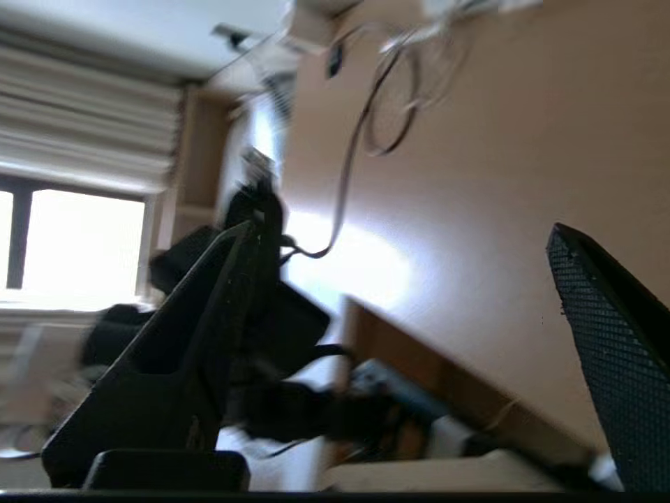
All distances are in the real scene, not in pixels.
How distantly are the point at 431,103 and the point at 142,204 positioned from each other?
2476 millimetres

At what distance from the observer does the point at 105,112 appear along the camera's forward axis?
7.280 ft

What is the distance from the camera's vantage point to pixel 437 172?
598 mm

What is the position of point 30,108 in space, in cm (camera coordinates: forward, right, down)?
(212.8, -137.5, -64.7)

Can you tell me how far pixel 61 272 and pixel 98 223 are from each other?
34.7cm

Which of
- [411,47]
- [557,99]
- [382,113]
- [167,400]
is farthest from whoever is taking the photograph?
[382,113]

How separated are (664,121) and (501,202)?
6.95 inches

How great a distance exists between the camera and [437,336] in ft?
1.87

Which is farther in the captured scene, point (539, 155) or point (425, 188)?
point (425, 188)

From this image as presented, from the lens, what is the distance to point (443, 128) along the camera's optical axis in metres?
0.60

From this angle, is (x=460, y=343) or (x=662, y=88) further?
(x=460, y=343)

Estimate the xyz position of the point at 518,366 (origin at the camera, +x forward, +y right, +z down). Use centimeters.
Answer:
(44.8, 18.9, 11.8)

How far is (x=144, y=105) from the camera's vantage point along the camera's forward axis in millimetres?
2251

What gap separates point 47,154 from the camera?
2.24m

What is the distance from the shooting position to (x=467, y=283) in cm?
52.9

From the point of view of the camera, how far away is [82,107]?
2.19m

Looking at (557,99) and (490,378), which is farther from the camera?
(490,378)

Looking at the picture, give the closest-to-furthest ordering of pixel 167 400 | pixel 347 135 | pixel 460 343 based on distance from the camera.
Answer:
pixel 167 400, pixel 460 343, pixel 347 135

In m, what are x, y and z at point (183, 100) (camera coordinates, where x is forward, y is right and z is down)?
(2.302, -0.752, -0.756)

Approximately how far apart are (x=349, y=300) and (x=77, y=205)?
2.37 m

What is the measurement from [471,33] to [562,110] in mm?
196

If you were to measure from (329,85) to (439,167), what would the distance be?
0.47 meters

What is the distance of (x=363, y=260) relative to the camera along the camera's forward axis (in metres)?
0.77
